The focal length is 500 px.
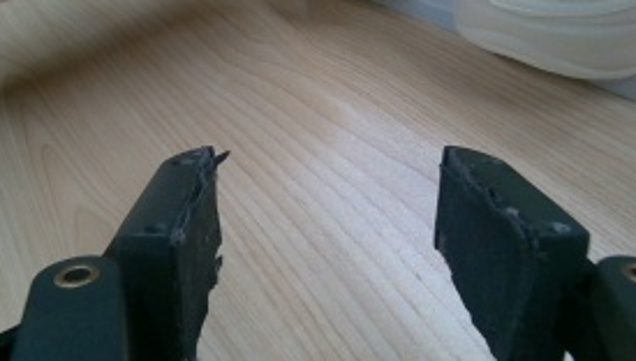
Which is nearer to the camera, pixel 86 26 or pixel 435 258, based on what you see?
pixel 435 258

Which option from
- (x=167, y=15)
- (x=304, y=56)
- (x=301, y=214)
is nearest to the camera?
(x=301, y=214)

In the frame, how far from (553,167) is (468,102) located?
0.145 feet

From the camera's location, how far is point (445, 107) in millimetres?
218

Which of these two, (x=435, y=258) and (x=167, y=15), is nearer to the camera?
(x=435, y=258)

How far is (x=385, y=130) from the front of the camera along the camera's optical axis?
22.1 cm

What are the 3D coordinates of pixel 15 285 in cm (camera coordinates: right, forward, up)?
(-14.5, 23.3, -5.0)

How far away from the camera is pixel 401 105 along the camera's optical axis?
22.5cm

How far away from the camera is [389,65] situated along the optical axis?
238 millimetres

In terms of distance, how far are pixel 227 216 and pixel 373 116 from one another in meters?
0.08

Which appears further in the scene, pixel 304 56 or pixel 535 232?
pixel 304 56

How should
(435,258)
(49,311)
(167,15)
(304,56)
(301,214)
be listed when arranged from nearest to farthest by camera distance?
(49,311) < (435,258) < (301,214) < (304,56) < (167,15)

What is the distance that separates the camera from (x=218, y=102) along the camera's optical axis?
257mm

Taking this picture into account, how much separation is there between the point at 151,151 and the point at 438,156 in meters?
0.14

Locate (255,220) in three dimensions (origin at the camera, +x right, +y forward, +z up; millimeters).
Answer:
(-27, 215, -17)

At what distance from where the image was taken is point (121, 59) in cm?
29.9

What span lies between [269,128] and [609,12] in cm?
14.2

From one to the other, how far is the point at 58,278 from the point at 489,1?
0.16 m

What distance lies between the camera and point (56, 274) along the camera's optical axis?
0.07 m

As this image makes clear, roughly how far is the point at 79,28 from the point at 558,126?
299 millimetres

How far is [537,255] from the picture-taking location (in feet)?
0.24

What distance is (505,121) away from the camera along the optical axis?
207mm

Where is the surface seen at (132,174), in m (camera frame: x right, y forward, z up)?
(-0.093, 0.249, 0.003)
